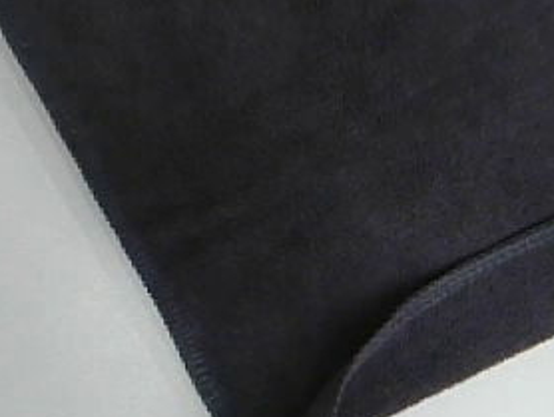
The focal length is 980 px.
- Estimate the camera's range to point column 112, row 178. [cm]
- Looks like 28.9 cm.
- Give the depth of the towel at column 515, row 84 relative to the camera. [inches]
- The depth is 11.3 in.
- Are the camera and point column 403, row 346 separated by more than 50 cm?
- Nope
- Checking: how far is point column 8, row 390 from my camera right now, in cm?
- I'd estimate 29.9 cm.
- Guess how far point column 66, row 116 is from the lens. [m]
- 0.286 m or so.
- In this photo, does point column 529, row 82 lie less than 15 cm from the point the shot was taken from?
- Nope
